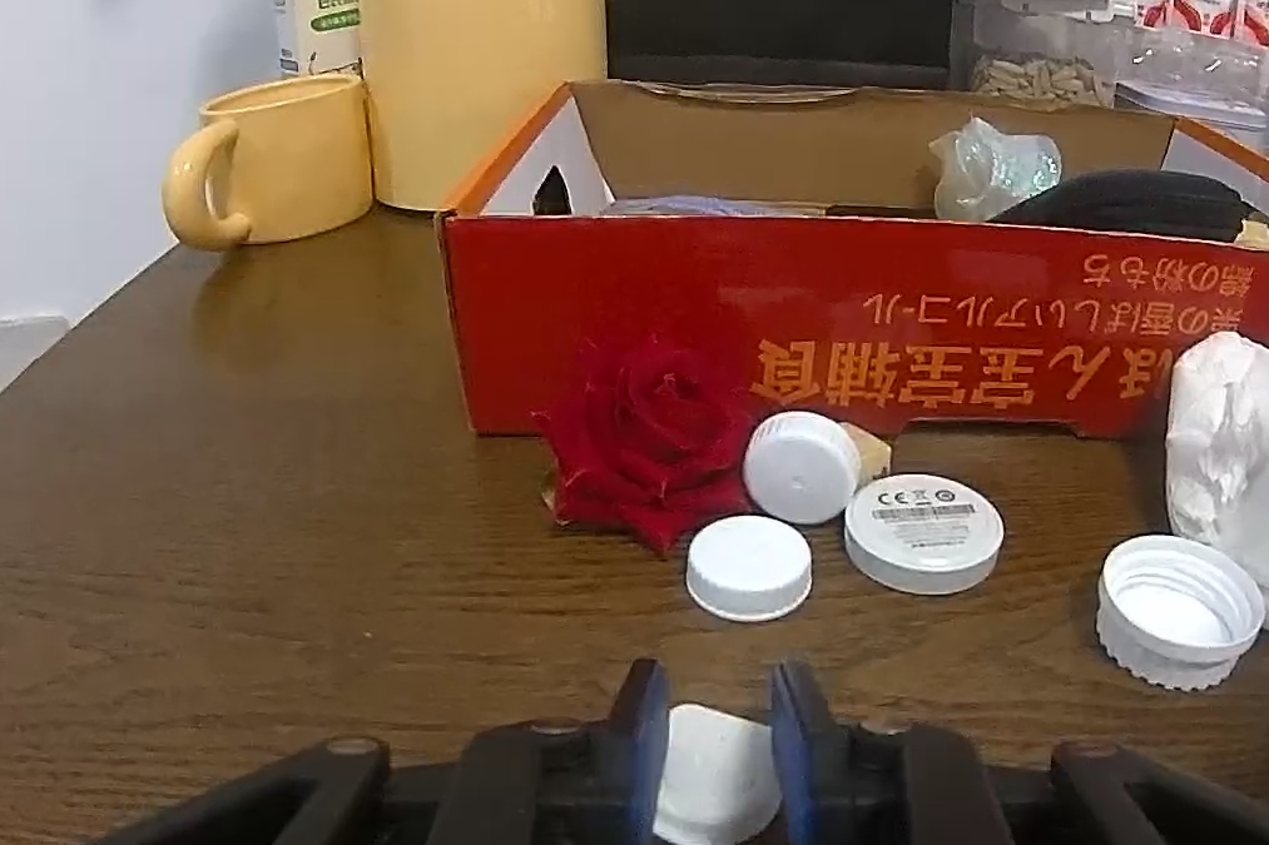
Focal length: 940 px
Question: Switching this landscape shot to portrait by rotating it 90 degrees to the left, is the white lid at pixel <744, 565> below or above the yellow mug at pixel <286, 163>?
Answer: above

Question: In a mirror-image copy of this photo, is the white lid at pixel <744, 565> to the right or left of the white cap at pixel <1176, 610>?
Answer: right

Question: From the camera's view, which side of the yellow mug at pixel <286, 163> should I push, left or right, to slide it away from the white cap at pixel <1176, 610>?
Answer: right

Question: Reading the photo row by row from the bottom, which of the white lid at pixel <744, 565> or the yellow mug at pixel <286, 163> would you reach first?
Answer: the white lid

